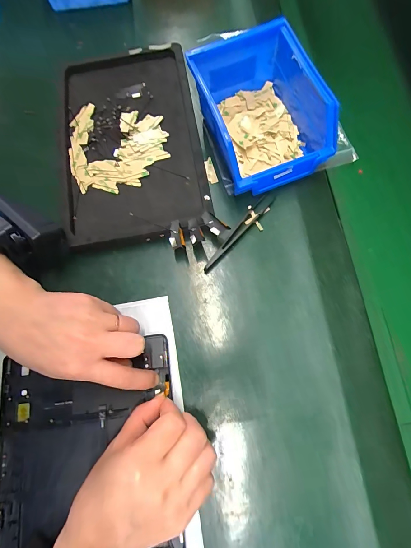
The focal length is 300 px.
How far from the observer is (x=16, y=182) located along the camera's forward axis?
13.59 inches

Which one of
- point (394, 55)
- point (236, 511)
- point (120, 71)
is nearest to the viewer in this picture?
point (236, 511)

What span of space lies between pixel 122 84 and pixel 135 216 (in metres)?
0.203

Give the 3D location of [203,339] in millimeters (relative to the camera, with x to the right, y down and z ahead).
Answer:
(-2, 63, 286)

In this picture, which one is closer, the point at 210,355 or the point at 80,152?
the point at 210,355

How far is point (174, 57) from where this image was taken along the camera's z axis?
0.386 m

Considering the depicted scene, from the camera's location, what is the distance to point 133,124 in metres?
0.352

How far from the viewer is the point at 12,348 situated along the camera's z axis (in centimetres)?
23.1

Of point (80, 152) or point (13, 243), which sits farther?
point (80, 152)

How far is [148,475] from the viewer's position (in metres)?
0.200

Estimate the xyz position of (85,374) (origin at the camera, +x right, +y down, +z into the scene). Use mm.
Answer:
(-93, 78, 230)

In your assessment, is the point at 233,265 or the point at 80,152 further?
the point at 80,152

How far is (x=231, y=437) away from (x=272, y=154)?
0.282 meters

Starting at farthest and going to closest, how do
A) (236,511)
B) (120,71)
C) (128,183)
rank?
(120,71) → (128,183) → (236,511)

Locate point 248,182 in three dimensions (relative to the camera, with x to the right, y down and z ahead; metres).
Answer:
(0.041, -0.088, 0.285)

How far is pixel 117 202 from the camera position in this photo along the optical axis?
32.1 centimetres

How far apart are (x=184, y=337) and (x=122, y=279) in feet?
0.291

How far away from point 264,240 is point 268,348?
0.110m

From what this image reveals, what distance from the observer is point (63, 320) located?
231 millimetres

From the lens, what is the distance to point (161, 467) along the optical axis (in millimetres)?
204

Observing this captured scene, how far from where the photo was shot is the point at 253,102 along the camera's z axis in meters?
0.344

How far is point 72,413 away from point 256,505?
0.581 feet

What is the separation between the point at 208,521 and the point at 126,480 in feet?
0.326
